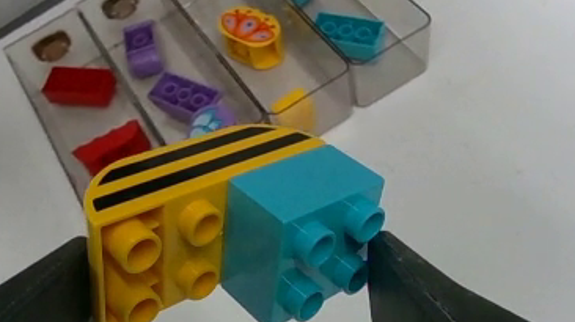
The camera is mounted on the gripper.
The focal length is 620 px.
Operator: A pointer held at the teal brick at <303, 217> should indicate the red lego at <73, 85>. Which way in the image does it aim horizontally, left or right?
Robot: left
Operator: Suppose someone pokes the red lego at <73, 85> so it slides left in the picture; does it go toward the centre or away from the centre of the frame?
Robot: away from the centre
